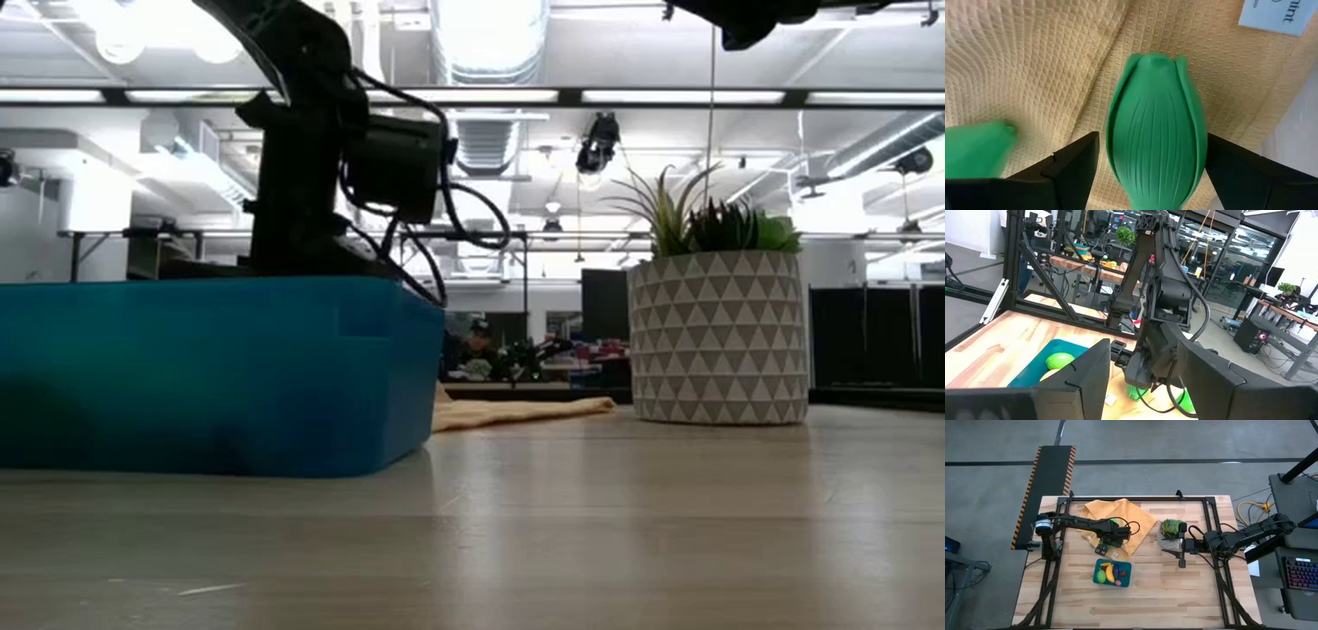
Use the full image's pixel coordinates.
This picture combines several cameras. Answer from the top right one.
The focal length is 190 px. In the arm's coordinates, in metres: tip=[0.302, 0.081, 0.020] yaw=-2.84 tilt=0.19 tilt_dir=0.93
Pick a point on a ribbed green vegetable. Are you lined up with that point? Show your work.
Ribbed green vegetable: pixel (1154, 128)
Going straight down, the gripper lands at: (1150, 139)
Gap right in the image ≈ 0.003 m
Gap up in the image ≈ 0.021 m
Image right, in the arm's axes = (cos(yaw), sin(yaw)) = (cos(-2.84), sin(-2.84)) = (-0.955, -0.297)
Image up, in the arm's axes = (-sin(yaw), cos(yaw)) = (0.297, -0.955)
Move = gap right × image right + gap up × image up = 0.003 × (-0.955, -0.297) + 0.021 × (0.297, -0.955) = (0.003, -0.021) m
Goal = tip + move = (0.302, 0.081) + (0.003, -0.021) = (0.305, 0.060) m
Distance to move = √(0.003² + (-0.021)²) = 0.021 m
Lined up (within 0.02 m)? 0.021 ≥ 0.02, so no
